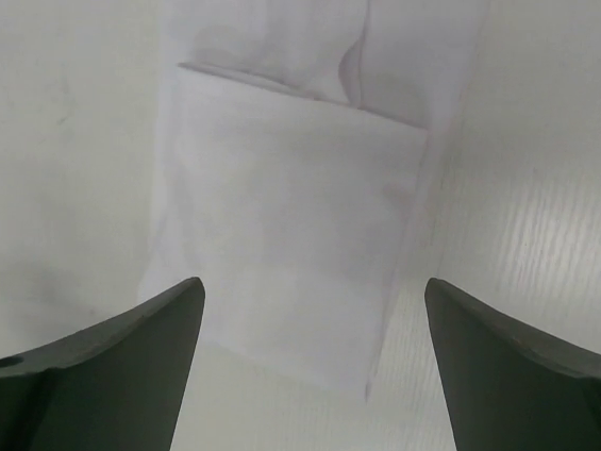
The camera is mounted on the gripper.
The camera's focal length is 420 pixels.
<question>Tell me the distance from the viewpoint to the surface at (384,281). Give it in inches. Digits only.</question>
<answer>11.6</answer>
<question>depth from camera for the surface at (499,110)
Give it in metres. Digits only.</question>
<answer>0.264</answer>
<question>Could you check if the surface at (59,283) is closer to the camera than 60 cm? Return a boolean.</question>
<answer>true</answer>
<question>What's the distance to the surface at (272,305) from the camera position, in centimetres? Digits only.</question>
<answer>32.9</answer>
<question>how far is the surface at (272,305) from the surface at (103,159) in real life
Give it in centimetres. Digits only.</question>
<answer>20.3</answer>
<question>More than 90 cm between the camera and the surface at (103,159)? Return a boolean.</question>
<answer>false</answer>
